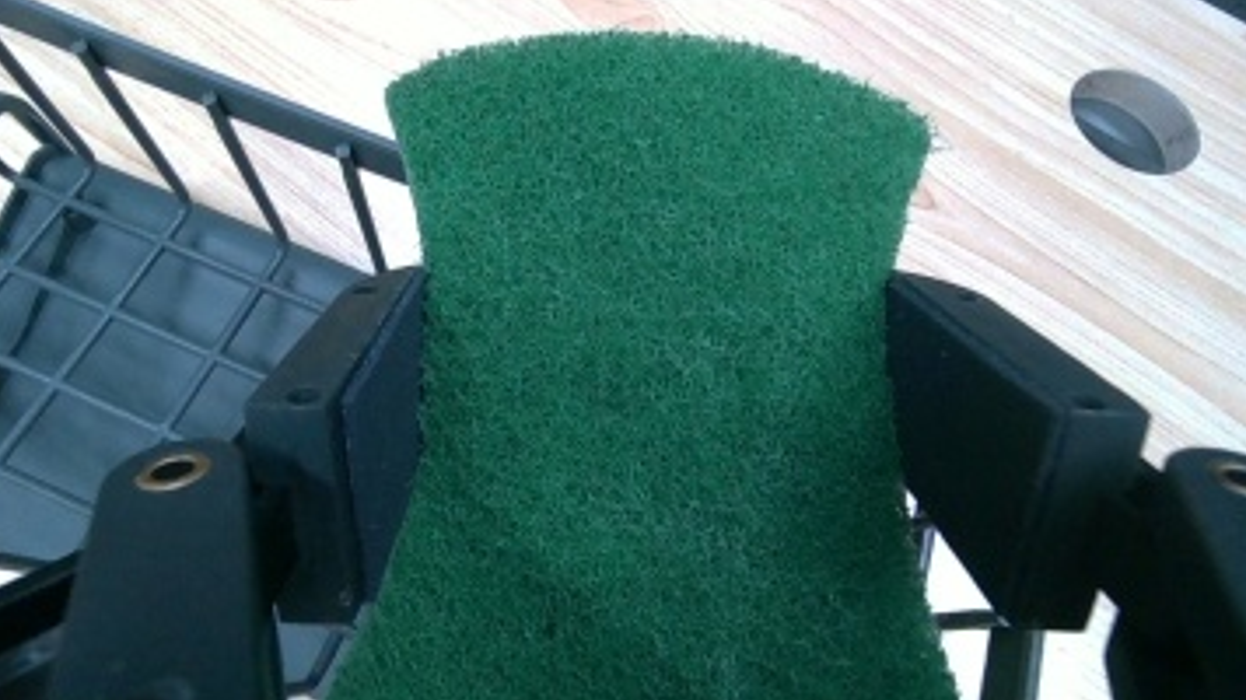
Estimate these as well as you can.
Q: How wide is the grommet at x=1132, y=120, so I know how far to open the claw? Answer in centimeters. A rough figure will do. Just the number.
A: 5
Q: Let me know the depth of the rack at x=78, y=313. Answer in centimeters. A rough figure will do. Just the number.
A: 19
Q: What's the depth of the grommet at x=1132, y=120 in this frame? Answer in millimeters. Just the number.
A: 302
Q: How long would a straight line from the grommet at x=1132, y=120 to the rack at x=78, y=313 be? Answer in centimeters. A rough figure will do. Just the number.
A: 37
